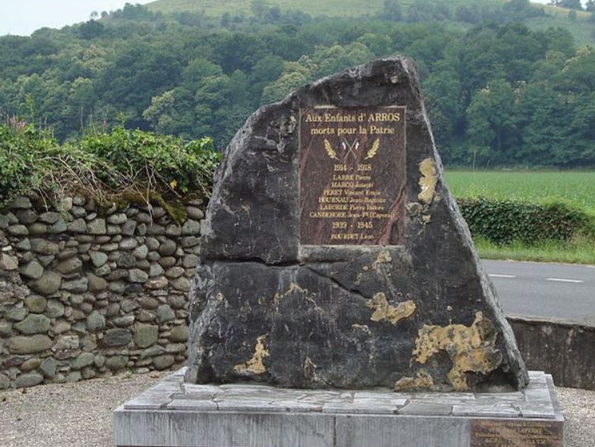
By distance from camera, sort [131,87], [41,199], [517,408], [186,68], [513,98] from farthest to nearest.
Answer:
[513,98] > [186,68] > [131,87] > [41,199] > [517,408]

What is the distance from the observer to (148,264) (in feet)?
35.4

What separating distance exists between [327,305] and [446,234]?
3.51ft

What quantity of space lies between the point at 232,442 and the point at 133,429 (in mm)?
694

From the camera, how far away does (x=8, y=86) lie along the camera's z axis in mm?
21181

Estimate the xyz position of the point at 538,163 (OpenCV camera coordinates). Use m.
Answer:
(14.59, -3.62, 63.40)

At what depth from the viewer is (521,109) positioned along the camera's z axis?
63.2m

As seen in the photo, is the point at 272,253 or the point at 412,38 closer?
the point at 272,253

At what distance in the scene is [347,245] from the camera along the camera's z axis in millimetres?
8184

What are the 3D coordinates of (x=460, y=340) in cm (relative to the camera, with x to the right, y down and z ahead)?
(123, 88, 793)

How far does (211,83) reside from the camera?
123ft

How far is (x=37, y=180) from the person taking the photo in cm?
984

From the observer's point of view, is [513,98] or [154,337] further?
[513,98]

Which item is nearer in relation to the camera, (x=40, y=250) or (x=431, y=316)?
(x=431, y=316)

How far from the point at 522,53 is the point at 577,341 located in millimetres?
66420

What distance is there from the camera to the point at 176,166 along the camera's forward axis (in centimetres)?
1114

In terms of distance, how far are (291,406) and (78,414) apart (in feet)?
7.81

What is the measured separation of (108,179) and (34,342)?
1861 millimetres

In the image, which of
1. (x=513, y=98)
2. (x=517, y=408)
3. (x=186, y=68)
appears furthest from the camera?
(x=513, y=98)

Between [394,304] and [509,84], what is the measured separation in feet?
198

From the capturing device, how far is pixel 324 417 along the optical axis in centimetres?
723

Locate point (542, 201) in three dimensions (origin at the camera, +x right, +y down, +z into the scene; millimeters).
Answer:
(5599, -492, 23935)

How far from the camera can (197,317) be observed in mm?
8372
